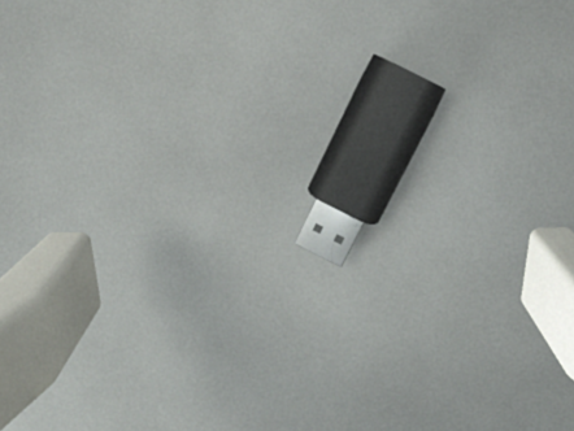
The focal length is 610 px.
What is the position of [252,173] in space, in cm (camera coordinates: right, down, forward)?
(-0.8, -1.0, 14.5)

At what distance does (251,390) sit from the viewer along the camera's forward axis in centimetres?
15.6

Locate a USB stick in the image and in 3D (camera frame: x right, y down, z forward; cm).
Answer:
(366, 156), at (1.7, -1.3, 12.9)

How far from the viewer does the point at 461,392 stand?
145 millimetres

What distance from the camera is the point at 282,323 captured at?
0.494ft

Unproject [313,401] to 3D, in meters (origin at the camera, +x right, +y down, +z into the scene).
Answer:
(0.007, 0.046, 0.153)

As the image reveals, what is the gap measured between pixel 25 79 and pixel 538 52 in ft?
0.39

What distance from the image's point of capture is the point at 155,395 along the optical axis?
0.528 ft

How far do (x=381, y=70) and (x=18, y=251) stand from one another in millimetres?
102

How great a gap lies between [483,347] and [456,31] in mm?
72

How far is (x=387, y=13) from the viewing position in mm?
132

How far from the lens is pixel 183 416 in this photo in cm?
16.1

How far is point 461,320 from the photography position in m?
0.14

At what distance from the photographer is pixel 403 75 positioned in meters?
0.12
